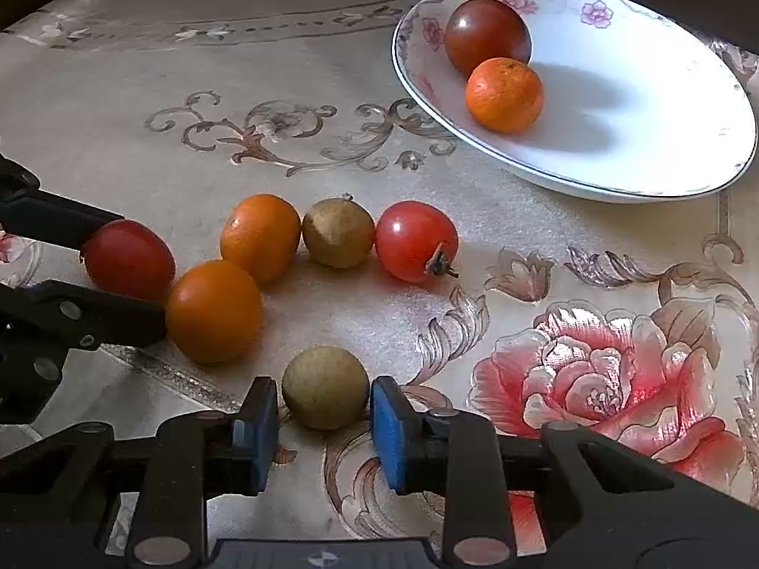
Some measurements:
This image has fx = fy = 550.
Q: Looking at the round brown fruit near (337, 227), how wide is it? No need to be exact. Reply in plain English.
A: Measured across, the round brown fruit near (337, 227) comes to 3 cm.
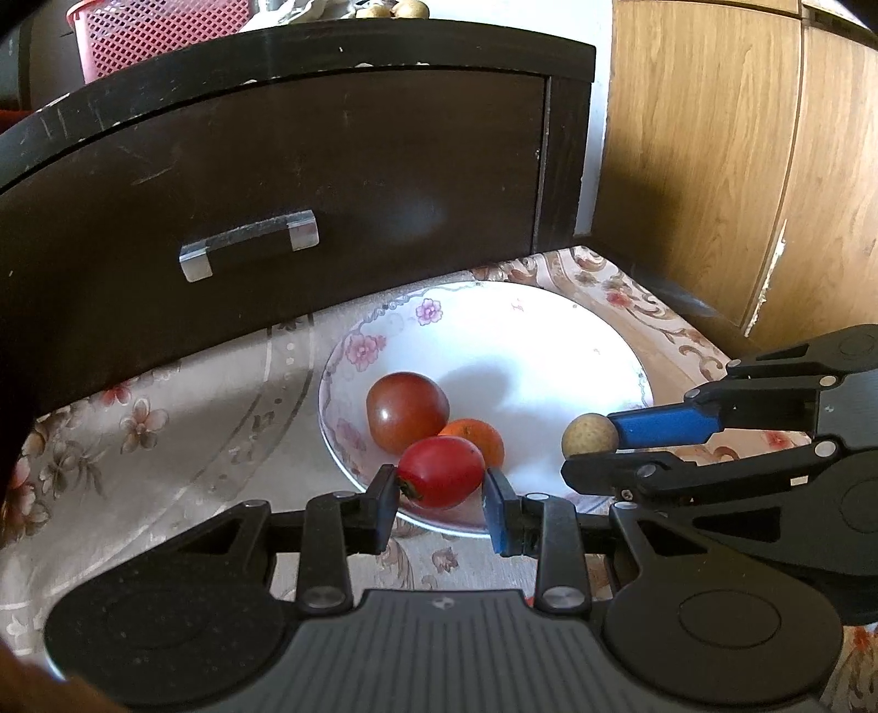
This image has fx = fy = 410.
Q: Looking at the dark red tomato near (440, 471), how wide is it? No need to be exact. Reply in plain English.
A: Measured across, the dark red tomato near (440, 471) comes to 3 cm.
